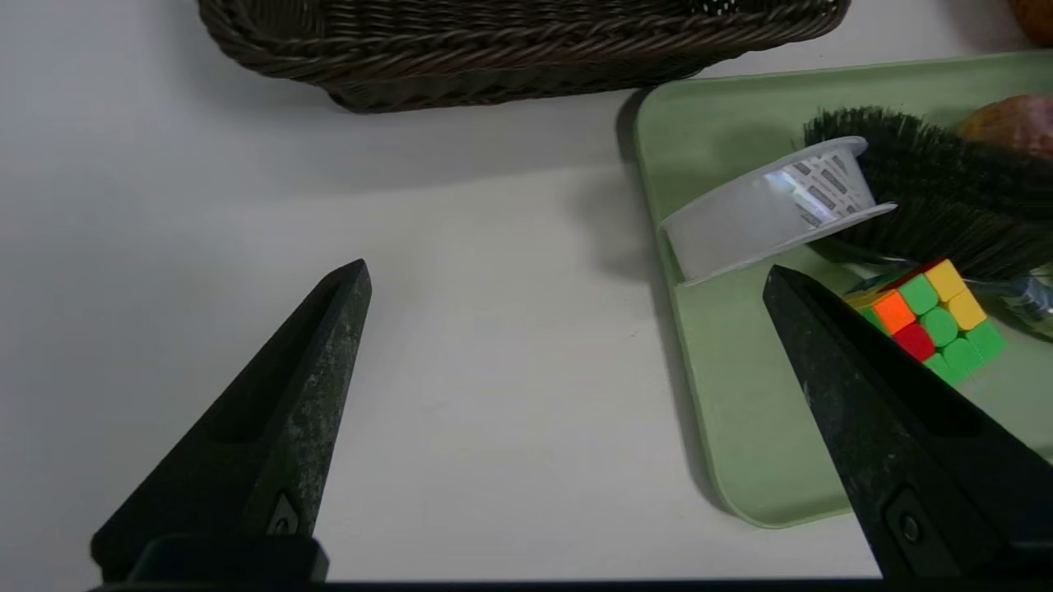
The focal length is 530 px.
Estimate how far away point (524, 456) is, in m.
0.286
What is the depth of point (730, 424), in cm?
30.1
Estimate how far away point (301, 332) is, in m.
0.096
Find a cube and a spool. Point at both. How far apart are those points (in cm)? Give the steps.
Cube: at (930, 316), depth: about 26.9 cm
Spool: at (774, 215), depth: about 22.7 cm
Difference across the image: about 11.0 cm
Depth difference = 26.9 - 22.7 = 4.2 cm
Straight-line distance = sqrt(difference across the image^2 + depth difference^2) = sqrt(11.0^2 + 4.2^2) = 11.8 cm
